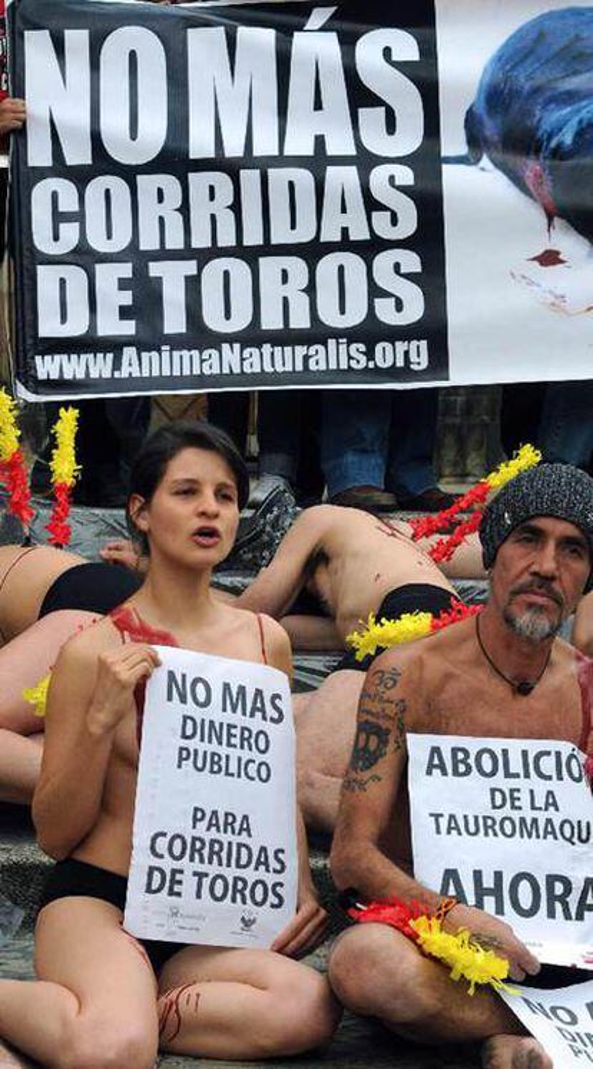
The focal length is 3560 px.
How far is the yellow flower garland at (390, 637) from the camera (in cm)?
886.4
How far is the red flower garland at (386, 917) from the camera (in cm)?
755.7
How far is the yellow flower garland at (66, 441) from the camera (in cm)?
1052.2
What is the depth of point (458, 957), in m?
7.371
